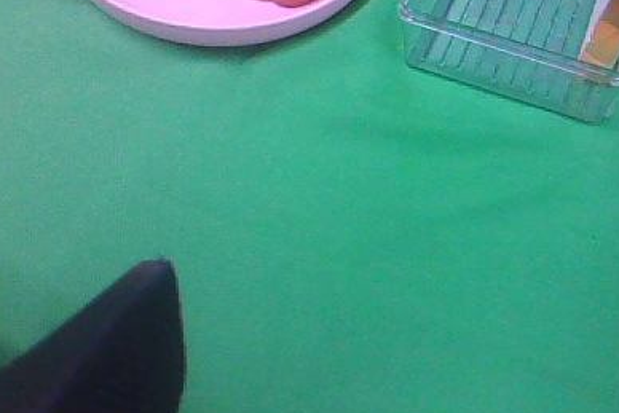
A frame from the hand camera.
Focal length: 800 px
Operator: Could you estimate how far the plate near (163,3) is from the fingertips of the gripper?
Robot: ~404 millimetres
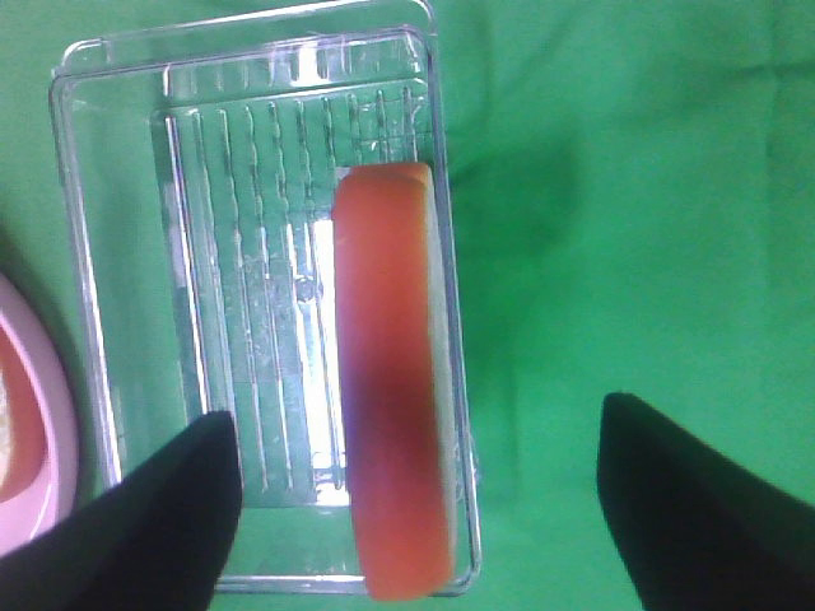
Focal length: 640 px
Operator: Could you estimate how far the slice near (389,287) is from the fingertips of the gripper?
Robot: ~33 millimetres
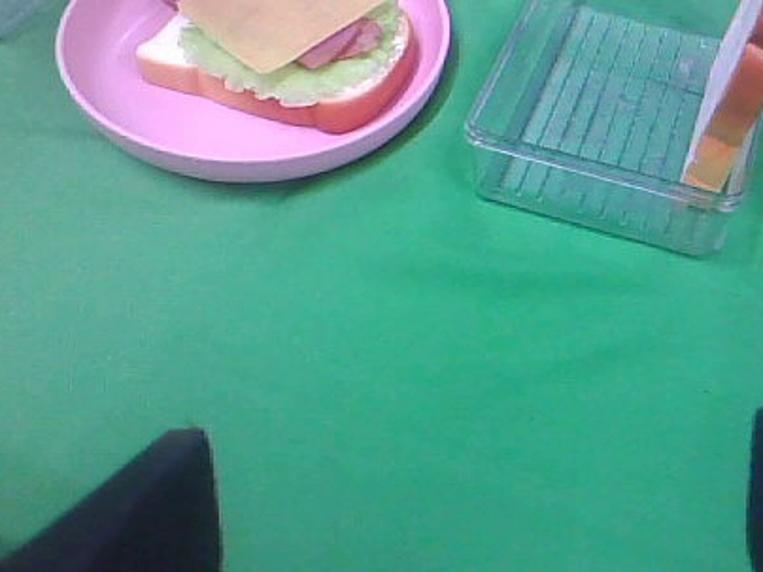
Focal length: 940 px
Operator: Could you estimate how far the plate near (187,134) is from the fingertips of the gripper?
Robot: ~406 millimetres
